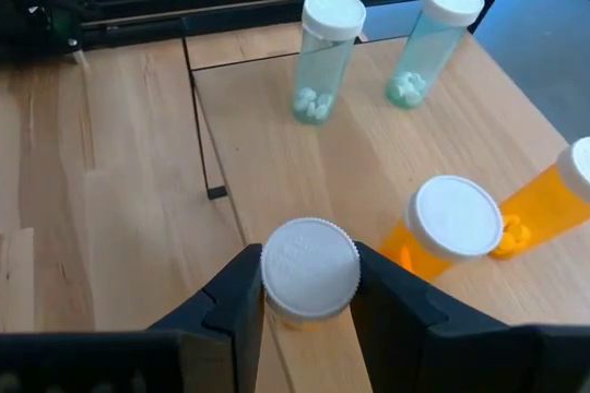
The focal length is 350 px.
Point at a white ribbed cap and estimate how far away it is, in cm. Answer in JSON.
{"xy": [331, 16], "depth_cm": 14.7}
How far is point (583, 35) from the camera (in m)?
1.989
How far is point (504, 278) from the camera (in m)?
0.162
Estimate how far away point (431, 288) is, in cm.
7.4
